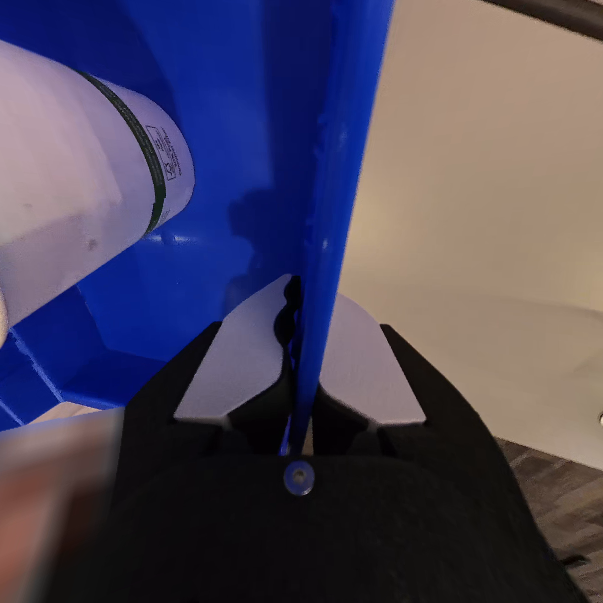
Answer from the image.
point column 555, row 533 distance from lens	2024mm
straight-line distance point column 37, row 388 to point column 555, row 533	3396mm
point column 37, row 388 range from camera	188mm
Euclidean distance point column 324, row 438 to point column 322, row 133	95mm
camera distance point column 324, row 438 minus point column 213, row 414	27mm
